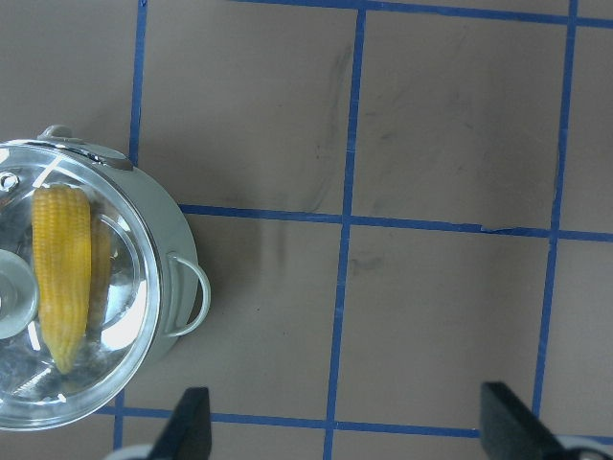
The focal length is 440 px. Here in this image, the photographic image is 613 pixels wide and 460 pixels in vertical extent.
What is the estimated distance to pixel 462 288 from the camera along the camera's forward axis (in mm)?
504

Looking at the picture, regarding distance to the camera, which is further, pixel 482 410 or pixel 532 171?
pixel 532 171

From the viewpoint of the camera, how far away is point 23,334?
1.271 feet

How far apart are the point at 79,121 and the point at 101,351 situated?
25.7 cm

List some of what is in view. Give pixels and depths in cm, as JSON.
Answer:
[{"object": "corn", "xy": [58, 267], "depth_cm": 39.6}]

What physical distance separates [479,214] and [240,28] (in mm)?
336

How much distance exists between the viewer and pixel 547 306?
0.506m

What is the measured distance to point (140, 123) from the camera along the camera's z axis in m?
0.491

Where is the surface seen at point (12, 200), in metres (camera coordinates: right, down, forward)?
(-0.272, -0.024, 0.400)

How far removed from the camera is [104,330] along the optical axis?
0.401 m

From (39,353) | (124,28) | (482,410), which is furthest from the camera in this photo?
(124,28)

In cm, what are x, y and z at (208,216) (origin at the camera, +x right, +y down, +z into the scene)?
(-11.7, -1.2, 49.7)

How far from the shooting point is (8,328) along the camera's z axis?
0.335 meters

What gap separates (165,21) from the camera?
1.590 ft

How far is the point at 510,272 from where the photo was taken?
503mm

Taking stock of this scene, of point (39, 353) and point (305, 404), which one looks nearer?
point (39, 353)

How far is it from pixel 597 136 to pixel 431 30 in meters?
0.221

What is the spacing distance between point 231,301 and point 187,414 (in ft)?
1.257
